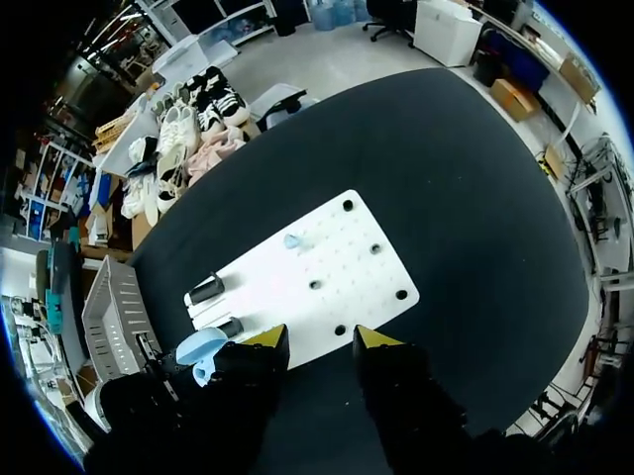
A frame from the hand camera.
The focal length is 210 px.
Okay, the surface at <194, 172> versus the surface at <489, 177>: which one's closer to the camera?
surface at <489, 177>
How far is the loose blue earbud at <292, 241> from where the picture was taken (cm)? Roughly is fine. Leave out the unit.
22
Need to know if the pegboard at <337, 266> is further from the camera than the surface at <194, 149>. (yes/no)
No.
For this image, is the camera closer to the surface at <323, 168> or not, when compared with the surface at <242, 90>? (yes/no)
Yes.
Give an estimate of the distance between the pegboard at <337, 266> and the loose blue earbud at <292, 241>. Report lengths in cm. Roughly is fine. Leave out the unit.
6
